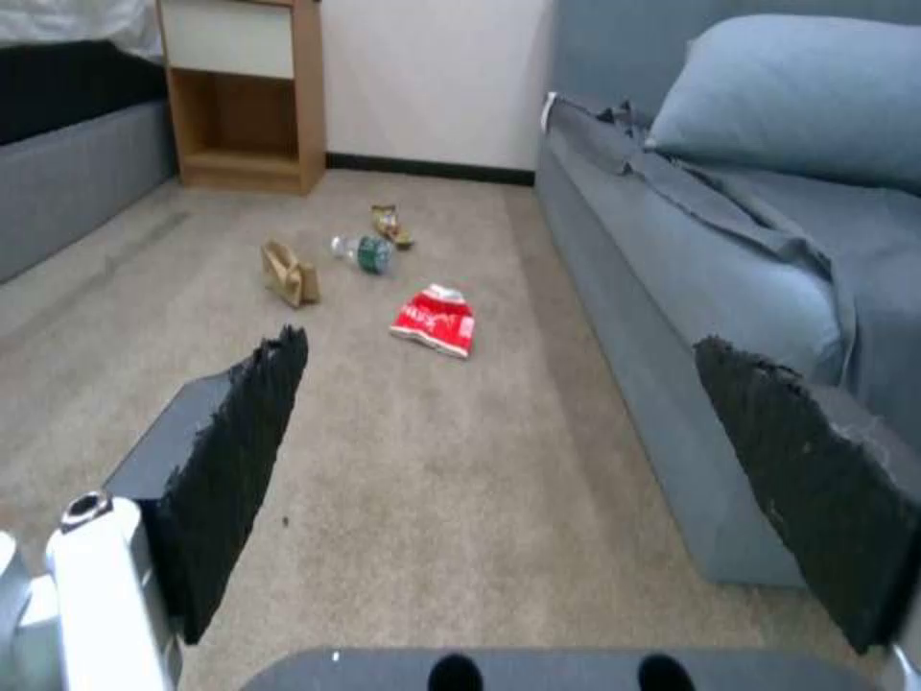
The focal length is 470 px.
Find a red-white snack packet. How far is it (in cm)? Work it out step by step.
Pixel: (436, 318)
Edges: (404, 305), (473, 330)
Apparent size = √((473 - 404)² + (330 - 305)²) = 73 px
True size ≈ 15.0 cm
Distance = focal length · true size / apparent size = 470 · 15.0 / 73 = 96.6 cm
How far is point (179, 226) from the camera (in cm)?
124.3
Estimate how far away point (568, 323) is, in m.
1.044
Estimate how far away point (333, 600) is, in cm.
51.7
